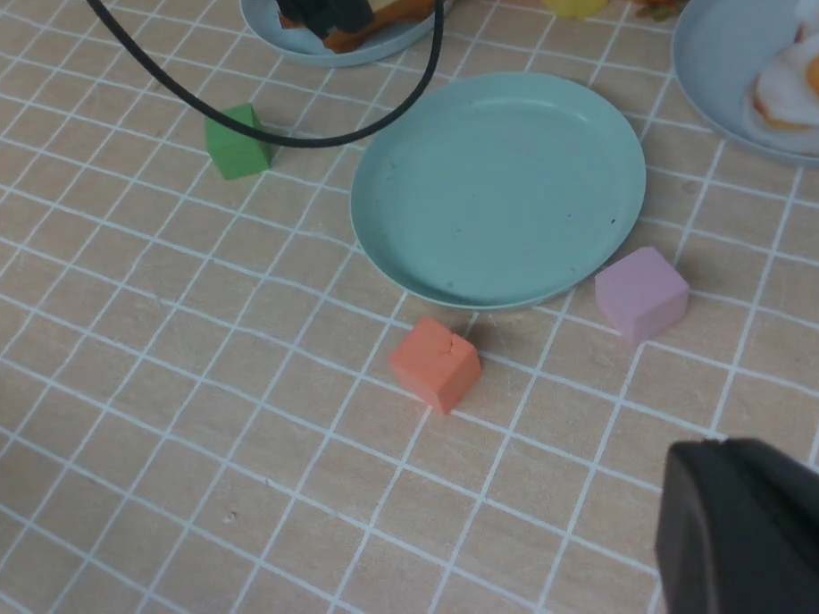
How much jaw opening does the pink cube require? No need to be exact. 5 centimeters
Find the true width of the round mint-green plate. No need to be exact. 19 centimeters
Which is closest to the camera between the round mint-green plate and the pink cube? The pink cube
